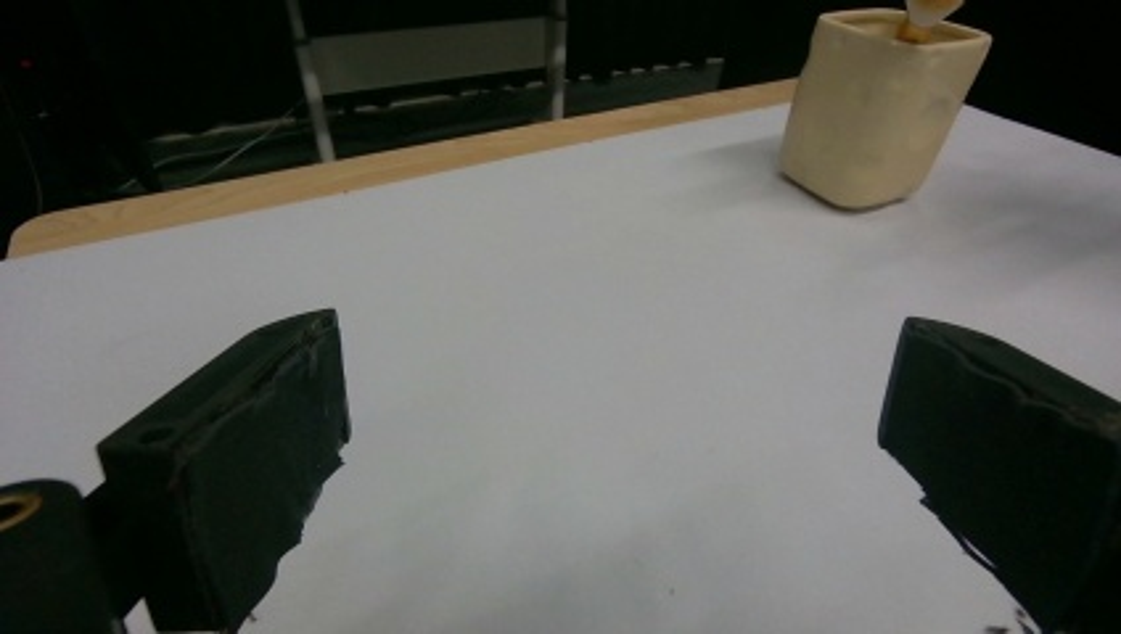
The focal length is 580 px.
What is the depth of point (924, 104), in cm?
34.8
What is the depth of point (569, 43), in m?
2.269
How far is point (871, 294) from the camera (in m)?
0.326
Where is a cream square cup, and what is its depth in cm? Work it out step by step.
Location: (881, 91)
Edge pixels: (849, 207), (900, 41)
Span in the image = sqrt((900 - 849)^2 + (207 - 41)^2) = 174 px
Physical span ≈ 10.4 cm
Depth = focal length * physical span / span in the image = 580 * 10.4 / 174 = 34.7 cm
